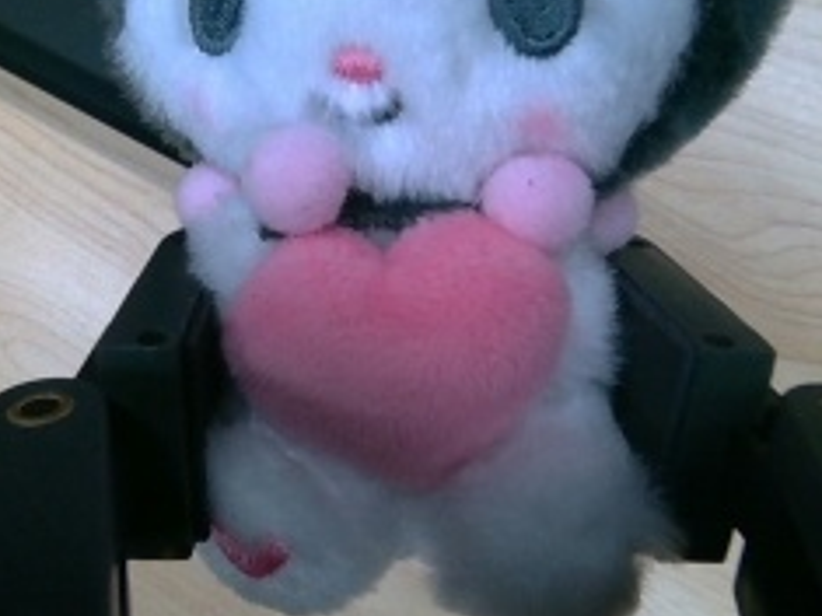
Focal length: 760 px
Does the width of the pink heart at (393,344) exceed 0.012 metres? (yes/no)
Yes.
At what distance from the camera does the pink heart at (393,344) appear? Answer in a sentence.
The photo places the pink heart at (393,344) at a depth of 0.074 metres.
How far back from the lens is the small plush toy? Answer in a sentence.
The estimated depth of the small plush toy from the camera is 0.070 metres.
